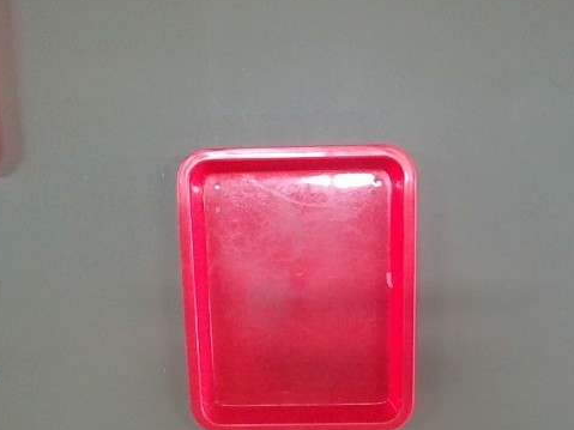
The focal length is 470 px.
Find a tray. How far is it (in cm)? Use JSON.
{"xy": [297, 236], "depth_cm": 54.9}
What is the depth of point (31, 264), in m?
0.560
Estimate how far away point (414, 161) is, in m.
0.535
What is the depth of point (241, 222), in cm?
54.7
